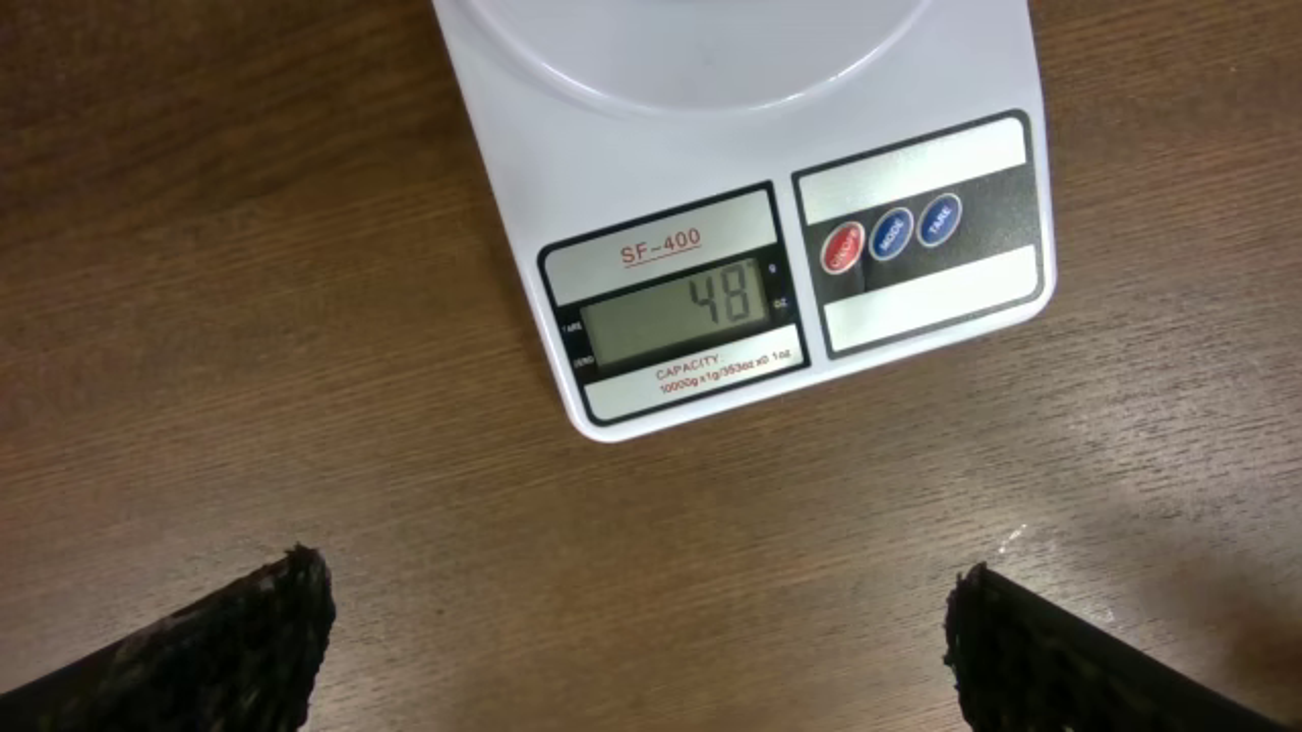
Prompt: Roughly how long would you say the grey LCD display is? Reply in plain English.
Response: The true length of the grey LCD display, not its pixel size, is 5.2 cm.

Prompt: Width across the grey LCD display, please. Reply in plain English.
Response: The breadth of the grey LCD display is about 1.7 cm.

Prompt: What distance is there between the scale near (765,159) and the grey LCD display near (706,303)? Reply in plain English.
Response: The distance separating the scale near (765,159) and the grey LCD display near (706,303) is roughly 4.3 cm.

